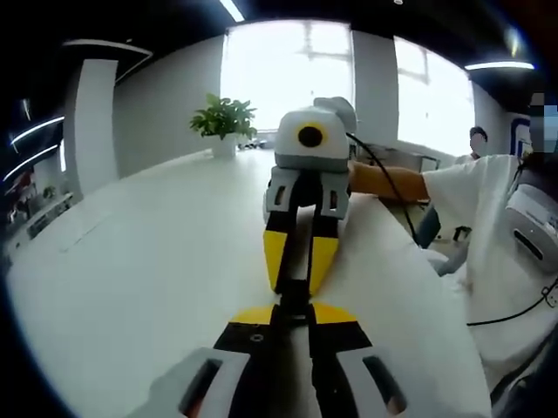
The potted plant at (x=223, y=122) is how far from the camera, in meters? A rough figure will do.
0.80 m
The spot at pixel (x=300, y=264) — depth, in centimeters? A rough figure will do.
18 cm
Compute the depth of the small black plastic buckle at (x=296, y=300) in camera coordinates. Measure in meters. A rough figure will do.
0.14 m
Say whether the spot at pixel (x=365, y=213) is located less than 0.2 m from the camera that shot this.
no
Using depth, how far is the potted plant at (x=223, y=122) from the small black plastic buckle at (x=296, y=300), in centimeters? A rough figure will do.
93 cm
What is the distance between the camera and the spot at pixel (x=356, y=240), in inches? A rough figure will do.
8 in
